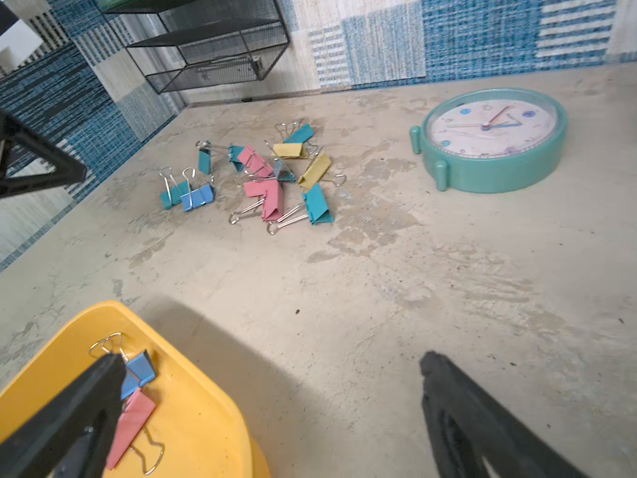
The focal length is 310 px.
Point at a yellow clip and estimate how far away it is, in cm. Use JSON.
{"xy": [321, 162], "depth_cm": 43.3}
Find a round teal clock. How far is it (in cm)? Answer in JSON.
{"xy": [489, 139], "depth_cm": 31.6}
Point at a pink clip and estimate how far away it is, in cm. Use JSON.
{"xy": [138, 406], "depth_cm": 27.6}
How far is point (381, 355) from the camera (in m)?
0.244
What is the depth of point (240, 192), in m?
0.479
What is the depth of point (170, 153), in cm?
68.4
